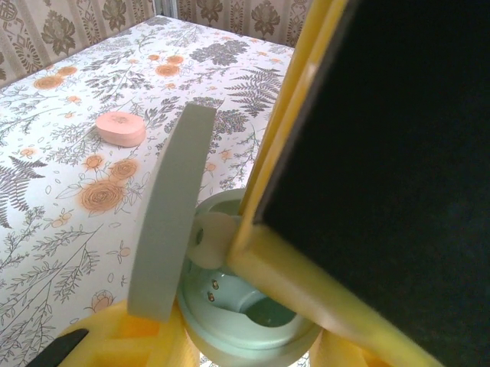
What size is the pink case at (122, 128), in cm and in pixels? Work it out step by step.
Physical size: about 5.9 cm
Edge pixels: (95, 122), (145, 134)
Size in the image = sqrt((145 - 95)^2 + (134 - 122)^2) = 51 px
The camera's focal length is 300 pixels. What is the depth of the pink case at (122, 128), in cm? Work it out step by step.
Depth = focal length * physical size / size in the image = 300 * 5.9 / 51 = 34.7 cm
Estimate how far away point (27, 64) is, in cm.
49.4
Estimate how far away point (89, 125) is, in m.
0.390
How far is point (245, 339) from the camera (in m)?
0.061
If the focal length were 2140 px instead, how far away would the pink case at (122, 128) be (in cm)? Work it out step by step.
Depth = focal length * physical size / size in the image = 2140 * 5.9 / 51 = 247.6 cm
